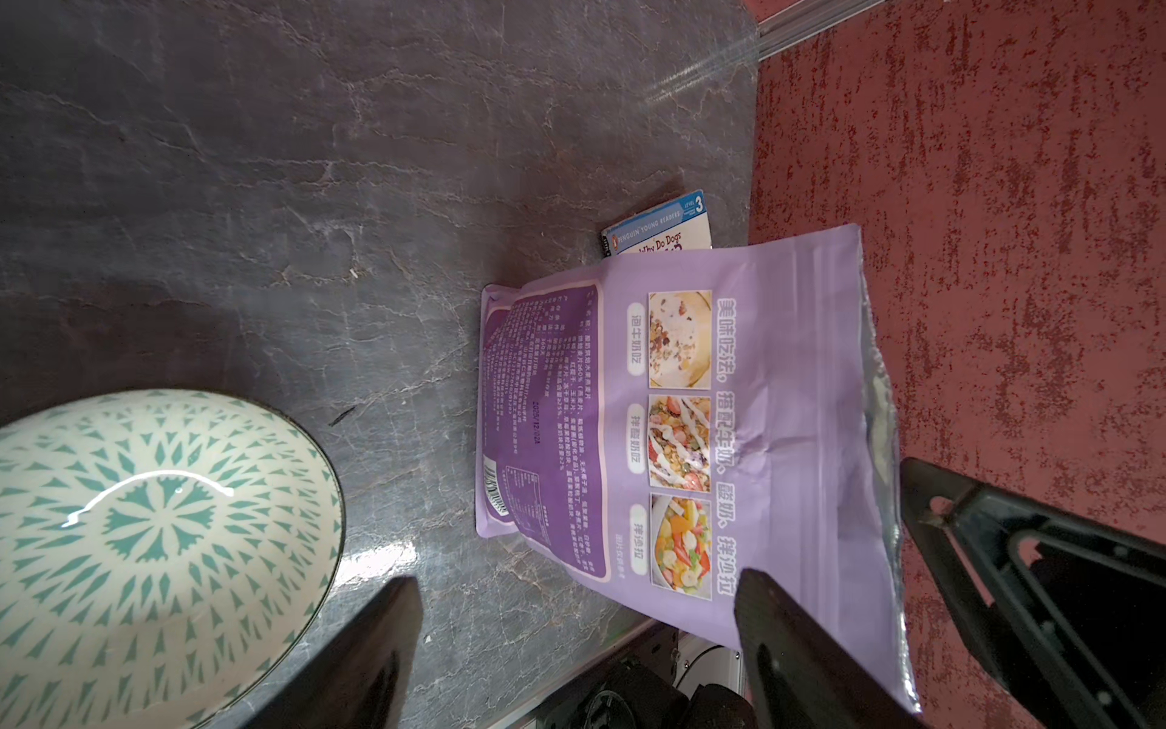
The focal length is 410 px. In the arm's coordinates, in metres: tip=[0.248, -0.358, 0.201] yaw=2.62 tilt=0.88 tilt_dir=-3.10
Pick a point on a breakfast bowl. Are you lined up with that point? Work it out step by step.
Breakfast bowl: at (145, 536)
Going straight down, the gripper lands at: (334, 449)
Error right in the image ≈ -0.073 m
Error up in the image ≈ -0.020 m
Image right, in the arm's axes = (cos(yaw), sin(yaw)) = (cos(2.62), sin(2.62)) = (-0.867, 0.498)
Image up, in the arm's axes = (-sin(yaw), cos(yaw)) = (-0.498, -0.867)
Move = error right · image right + error up · image up = -0.073 · (-0.867, 0.498) + (-0.020) · (-0.498, -0.867) = (0.073, -0.019) m
New position = tip + move = (0.248, -0.358) + (0.073, -0.019) = (0.321, -0.377) m
Length of the move = √(0.073² + (-0.019)²) = 0.075 m
Lined up (within 0.02 m)? 0.075 ≥ 0.02, so no
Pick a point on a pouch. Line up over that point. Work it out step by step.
Pouch: at (694, 429)
Going straight down, the gripper lands at: (334, 449)
Error right in the image ≈ 0.092 m
Error up in the image ≈ 0.020 m
Image right, in the arm's axes = (cos(yaw), sin(yaw)) = (cos(2.62), sin(2.62)) = (-0.867, 0.498)
Image up, in the arm's axes = (-sin(yaw), cos(yaw)) = (-0.498, -0.867)
Move = error right · image right + error up · image up = 0.092 · (-0.867, 0.498) + 0.020 · (-0.498, -0.867) = (-0.090, 0.028) m
New position = tip + move = (0.248, -0.358) + (-0.090, 0.028) = (0.158, -0.330) m
Length of the move = √((-0.090)² + 0.028²) = 0.094 m
Lined up before the move (within 0.02 m)? 0.094 ≥ 0.02, so no
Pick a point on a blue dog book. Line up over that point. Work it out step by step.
Blue dog book: at (663, 231)
Going straight down, the gripper lands at: (334, 449)
Error right in the image ≈ 0.293 m
Error up in the image ≈ 0.159 m
Image right, in the arm's axes = (cos(yaw), sin(yaw)) = (cos(2.62), sin(2.62)) = (-0.867, 0.498)
Image up, in the arm's axes = (-sin(yaw), cos(yaw)) = (-0.498, -0.867)
Move = error right · image right + error up · image up = 0.293 · (-0.867, 0.498) + 0.159 · (-0.498, -0.867) = (-0.333, 0.008) m
New position = tip + move = (0.248, -0.358) + (-0.333, 0.008) = (-0.085, -0.350) m
Length of the move = √((-0.333)² + 0.008²) = 0.333 m
Lined up before the move (within 0.02 m)? 0.333 ≥ 0.02, so no
